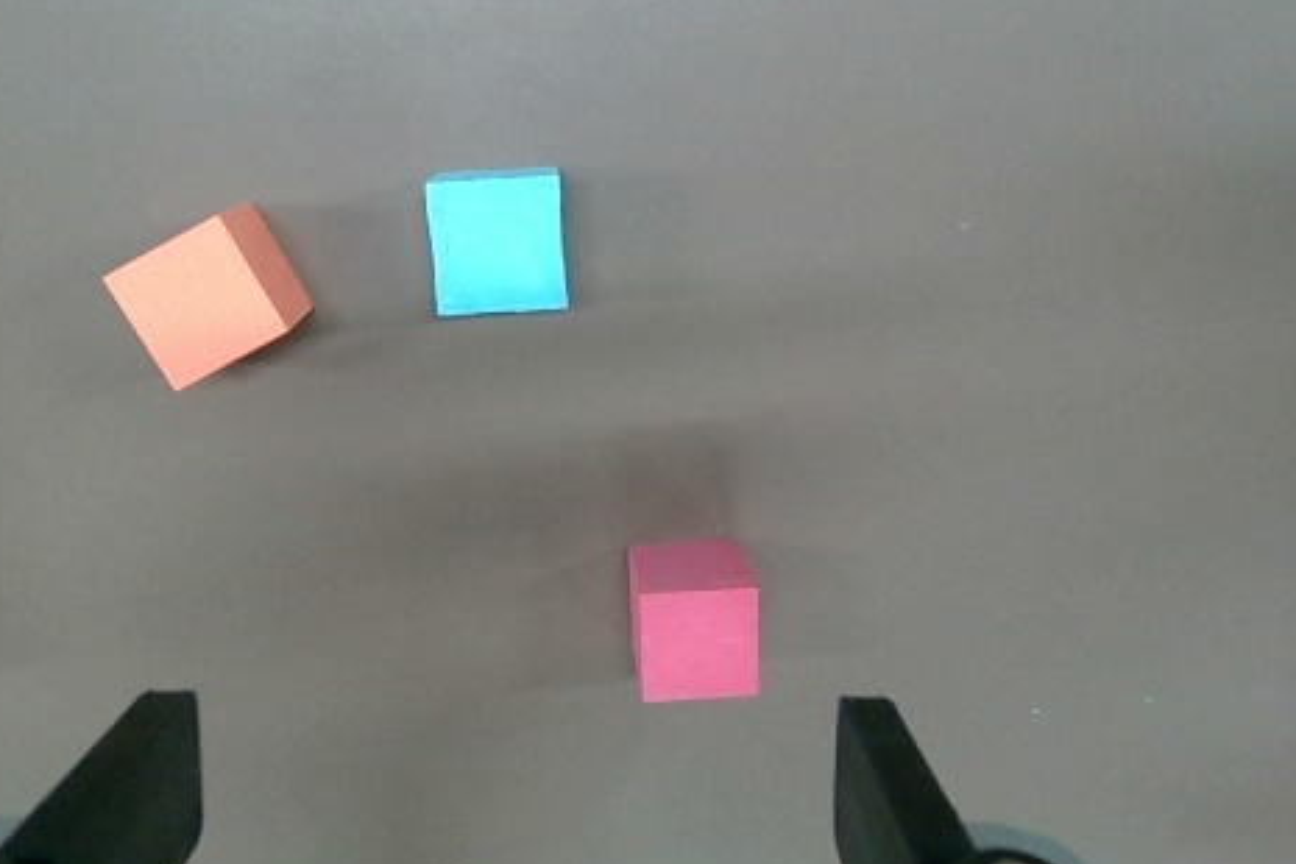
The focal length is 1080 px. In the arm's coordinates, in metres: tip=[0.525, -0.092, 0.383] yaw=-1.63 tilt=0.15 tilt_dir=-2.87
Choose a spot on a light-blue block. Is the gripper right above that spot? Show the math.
Light-blue block: at (491, 218)
Going straight down, the gripper lands at: (530, 285)
Offset right in the image ≈ -0.016 m
Offset up in the image ≈ 0.030 m
Image right, in the arm's axes = (cos(yaw), sin(yaw)) = (cos(-1.63), sin(-1.63)) = (-0.059, -0.998)
Image up, in the arm's axes = (-sin(yaw), cos(yaw)) = (0.998, -0.059)
Move = offset right × image right + offset up × image up = -0.016 × (-0.059, -0.998) + 0.030 × (0.998, -0.059) = (0.031, 0.014) m
New position = tip + move = (0.525, -0.092) + (0.031, 0.014) = (0.556, -0.078) m
Distance to move = √(0.031² + 0.014²) = 0.034 m
Lined up (within 0.02 m)? 0.034 ≥ 0.02, so no
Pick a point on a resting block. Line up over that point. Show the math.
Resting block: at (213, 294)
Going straight down, the gripper lands at: (530, 285)
Offset right in the image ≈ -0.139 m
Offset up in the image ≈ 0.001 m
Image right, in the arm's axes = (cos(yaw), sin(yaw)) = (cos(-1.63), sin(-1.63)) = (-0.059, -0.998)
Image up, in the arm's axes = (-sin(yaw), cos(yaw)) = (0.998, -0.059)
Move = offset right × image right + offset up × image up = -0.139 × (-0.059, -0.998) + 0.001 × (0.998, -0.059) = (0.009, 0.139) m
New position = tip + move = (0.525, -0.092) + (0.009, 0.139) = (0.534, 0.047) m
Distance to move = √(0.009² + 0.139²) = 0.139 m
Lined up already (within 0.02 m)? 0.139 ≥ 0.02, so no
